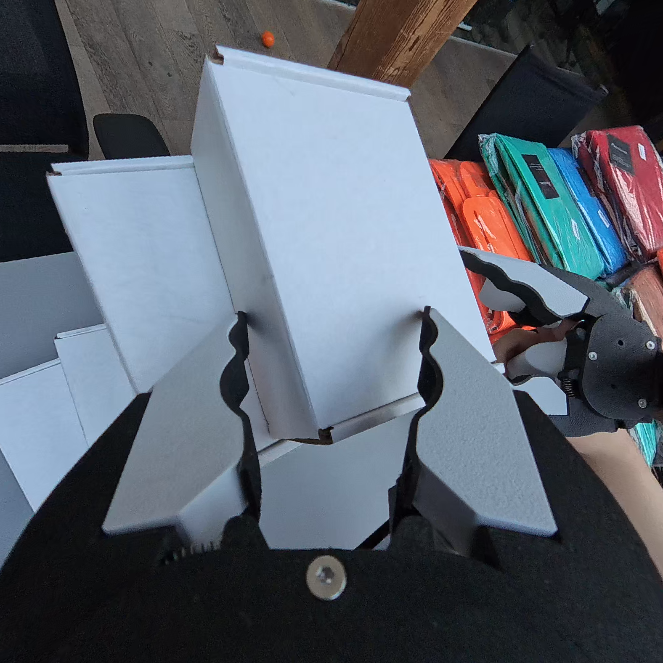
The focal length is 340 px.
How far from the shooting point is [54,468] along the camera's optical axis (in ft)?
1.175

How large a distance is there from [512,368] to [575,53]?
233.74 inches

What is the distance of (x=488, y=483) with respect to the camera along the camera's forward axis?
0.215ft

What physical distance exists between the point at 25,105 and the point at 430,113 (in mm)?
2450

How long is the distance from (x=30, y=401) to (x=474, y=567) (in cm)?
46.6

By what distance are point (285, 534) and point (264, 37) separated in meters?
2.174

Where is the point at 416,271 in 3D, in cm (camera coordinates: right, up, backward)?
(3.9, 2.7, -15.4)

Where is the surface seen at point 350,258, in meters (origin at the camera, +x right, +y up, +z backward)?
(0.008, 0.029, -0.139)

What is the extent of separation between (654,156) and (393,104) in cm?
122.0

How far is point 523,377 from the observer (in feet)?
0.738

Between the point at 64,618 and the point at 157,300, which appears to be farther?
the point at 157,300

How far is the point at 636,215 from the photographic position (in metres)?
0.838

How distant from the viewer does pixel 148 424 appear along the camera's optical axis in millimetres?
81

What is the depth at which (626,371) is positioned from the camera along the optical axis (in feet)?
0.720

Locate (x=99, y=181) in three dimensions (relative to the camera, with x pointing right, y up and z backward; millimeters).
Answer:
(-103, 66, -154)

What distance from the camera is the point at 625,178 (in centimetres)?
85.7

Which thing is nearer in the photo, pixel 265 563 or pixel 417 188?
pixel 265 563

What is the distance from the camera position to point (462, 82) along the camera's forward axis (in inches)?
107.76

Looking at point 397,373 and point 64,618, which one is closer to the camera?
point 64,618

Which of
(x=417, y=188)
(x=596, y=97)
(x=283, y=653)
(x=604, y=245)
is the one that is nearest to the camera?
(x=283, y=653)

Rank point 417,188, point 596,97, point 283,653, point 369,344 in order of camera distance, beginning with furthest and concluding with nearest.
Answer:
point 596,97 → point 417,188 → point 369,344 → point 283,653

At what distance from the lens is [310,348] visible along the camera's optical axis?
0.121 metres

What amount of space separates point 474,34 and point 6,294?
13.318 feet
